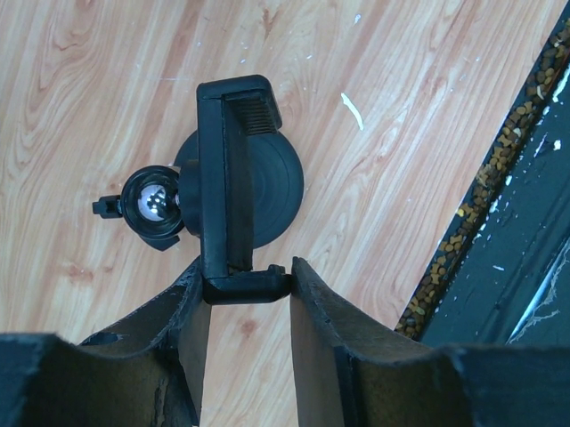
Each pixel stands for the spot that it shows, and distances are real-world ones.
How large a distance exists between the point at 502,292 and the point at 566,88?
0.544 feet

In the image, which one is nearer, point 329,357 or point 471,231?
point 329,357

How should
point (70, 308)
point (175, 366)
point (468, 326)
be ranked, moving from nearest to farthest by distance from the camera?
point (175, 366)
point (468, 326)
point (70, 308)

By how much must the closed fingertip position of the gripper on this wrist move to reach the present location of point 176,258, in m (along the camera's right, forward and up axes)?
(-0.086, 0.195, -0.022)

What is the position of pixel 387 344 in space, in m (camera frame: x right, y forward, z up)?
(0.018, 0.071, -0.024)

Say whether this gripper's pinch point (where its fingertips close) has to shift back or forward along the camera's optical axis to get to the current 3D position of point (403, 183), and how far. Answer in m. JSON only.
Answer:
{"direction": "forward", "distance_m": 0.176}

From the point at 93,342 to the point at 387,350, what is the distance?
53mm

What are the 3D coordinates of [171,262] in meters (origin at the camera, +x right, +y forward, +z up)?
(-0.104, 0.345, -0.045)

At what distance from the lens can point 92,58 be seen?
32.5 cm

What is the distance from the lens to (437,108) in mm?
316

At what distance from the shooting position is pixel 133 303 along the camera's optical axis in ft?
1.155

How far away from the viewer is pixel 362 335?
78 mm

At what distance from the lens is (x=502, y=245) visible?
1.070 feet

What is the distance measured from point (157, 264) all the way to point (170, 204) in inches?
9.13

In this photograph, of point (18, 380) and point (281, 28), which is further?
point (281, 28)

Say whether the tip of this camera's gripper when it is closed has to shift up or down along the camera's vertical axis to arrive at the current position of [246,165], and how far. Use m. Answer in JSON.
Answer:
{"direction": "up", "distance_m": 0.037}

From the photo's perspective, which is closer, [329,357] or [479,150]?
[329,357]

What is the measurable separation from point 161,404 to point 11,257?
381 millimetres

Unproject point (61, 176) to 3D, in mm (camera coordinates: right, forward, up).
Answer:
(-208, 340, 34)

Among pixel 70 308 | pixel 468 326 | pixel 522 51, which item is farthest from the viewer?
pixel 70 308

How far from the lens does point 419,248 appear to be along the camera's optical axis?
330mm

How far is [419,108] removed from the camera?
12.45 inches

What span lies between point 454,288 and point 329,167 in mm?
147

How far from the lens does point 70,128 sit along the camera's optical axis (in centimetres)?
33.4

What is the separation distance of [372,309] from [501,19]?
25.0 centimetres

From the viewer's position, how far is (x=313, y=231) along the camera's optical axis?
33.4 cm

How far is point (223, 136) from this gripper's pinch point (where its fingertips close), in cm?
5.1
